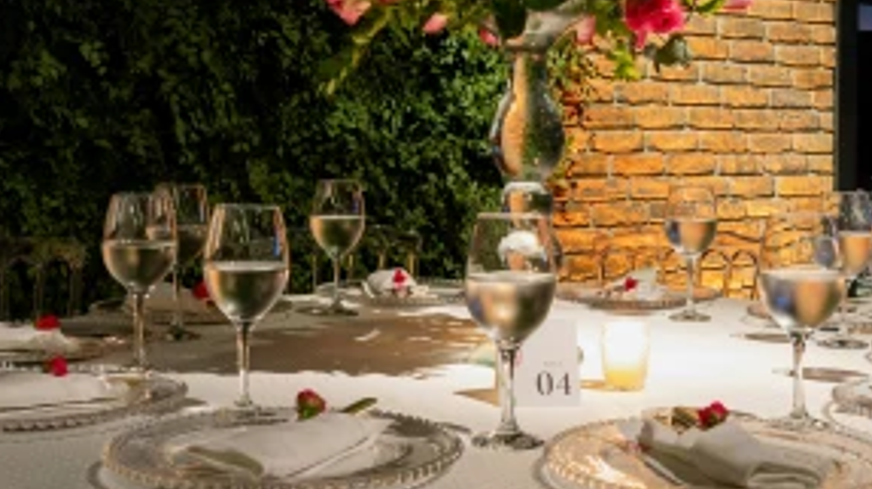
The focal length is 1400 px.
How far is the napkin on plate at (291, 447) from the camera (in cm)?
123.5
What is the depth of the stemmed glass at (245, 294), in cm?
147.6
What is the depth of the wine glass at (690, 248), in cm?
223.8
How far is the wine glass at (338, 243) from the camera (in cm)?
201.0
